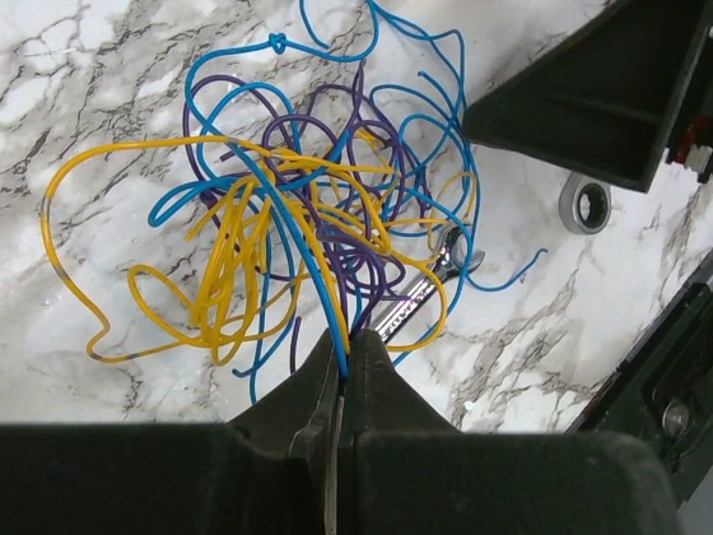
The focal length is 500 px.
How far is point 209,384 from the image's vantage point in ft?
0.73

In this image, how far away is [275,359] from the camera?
0.773ft

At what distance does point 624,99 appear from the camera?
0.563 feet

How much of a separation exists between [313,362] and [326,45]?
18.1 cm

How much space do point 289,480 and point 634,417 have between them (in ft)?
1.24

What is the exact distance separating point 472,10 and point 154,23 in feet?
0.55

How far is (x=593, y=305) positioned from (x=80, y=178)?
303 millimetres

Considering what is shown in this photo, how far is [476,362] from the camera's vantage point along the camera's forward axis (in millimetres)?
287

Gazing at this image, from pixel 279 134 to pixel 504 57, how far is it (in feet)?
0.48

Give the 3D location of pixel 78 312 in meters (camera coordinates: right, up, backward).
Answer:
(-0.111, -0.018, -0.201)

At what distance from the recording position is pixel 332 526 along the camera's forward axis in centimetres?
7.4

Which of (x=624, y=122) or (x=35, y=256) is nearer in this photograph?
(x=624, y=122)

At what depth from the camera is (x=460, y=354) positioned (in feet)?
0.92

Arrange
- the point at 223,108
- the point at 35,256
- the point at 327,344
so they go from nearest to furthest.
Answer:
1. the point at 327,344
2. the point at 35,256
3. the point at 223,108

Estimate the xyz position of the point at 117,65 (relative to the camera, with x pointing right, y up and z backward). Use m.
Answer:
(-0.096, 0.081, -0.204)

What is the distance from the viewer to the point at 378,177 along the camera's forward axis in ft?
0.83

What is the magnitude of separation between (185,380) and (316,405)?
0.492 ft

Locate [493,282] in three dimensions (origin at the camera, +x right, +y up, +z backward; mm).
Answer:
(80, -9, -289)

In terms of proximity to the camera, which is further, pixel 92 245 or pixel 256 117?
pixel 256 117

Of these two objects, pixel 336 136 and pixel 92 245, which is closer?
pixel 92 245

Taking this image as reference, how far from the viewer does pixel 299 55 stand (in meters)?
0.23

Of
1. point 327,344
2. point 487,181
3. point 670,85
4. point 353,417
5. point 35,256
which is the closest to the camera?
point 353,417

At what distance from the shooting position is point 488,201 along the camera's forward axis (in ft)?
0.94
